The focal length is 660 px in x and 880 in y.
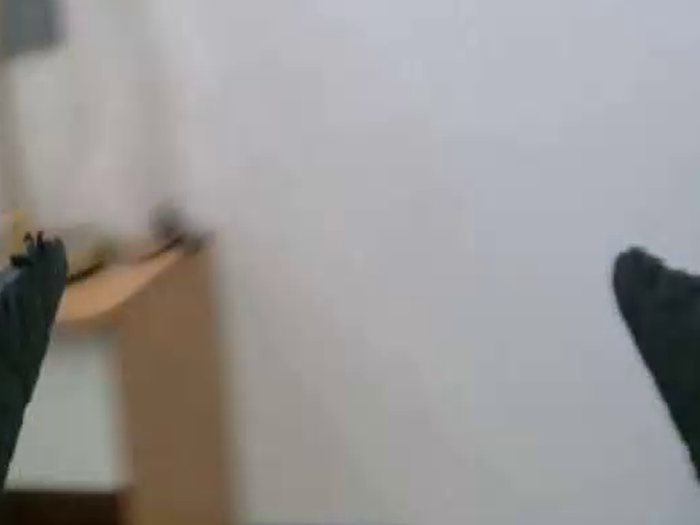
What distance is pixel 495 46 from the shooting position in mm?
922

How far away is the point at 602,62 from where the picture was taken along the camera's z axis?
2.969 feet

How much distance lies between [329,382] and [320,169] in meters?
0.25

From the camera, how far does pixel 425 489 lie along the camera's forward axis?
1031 mm

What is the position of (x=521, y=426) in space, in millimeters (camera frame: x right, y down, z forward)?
(250, 182, 995)

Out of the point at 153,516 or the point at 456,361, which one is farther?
the point at 456,361

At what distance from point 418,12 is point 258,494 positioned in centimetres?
62.0

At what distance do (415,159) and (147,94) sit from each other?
42.4 cm

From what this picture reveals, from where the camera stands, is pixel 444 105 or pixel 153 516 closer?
pixel 153 516

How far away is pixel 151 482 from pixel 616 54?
0.73m

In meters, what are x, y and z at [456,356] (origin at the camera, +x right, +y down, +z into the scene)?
(0.154, 0.105, 0.994)

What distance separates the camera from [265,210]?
1003 mm

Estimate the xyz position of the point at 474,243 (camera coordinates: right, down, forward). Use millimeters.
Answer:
(176, -20, 966)

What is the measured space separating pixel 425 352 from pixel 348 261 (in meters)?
0.15

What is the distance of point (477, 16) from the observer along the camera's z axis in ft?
3.01

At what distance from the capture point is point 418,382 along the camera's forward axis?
1.01 metres

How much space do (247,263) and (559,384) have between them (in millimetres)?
480

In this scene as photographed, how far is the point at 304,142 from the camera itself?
3.218ft

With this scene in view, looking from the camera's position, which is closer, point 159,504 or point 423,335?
point 159,504

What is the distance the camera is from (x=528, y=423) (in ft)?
3.26

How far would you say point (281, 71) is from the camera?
0.97 m
